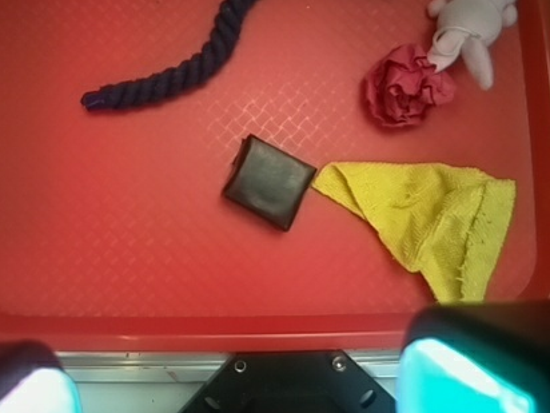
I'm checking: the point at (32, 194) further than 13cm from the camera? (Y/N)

Y.

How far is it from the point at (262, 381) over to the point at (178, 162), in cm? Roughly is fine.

About 14cm.

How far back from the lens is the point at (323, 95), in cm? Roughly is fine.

About 28cm.

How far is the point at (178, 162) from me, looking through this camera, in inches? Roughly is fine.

About 11in.

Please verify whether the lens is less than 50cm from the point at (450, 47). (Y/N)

Y.

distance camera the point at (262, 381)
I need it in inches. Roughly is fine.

About 10in.

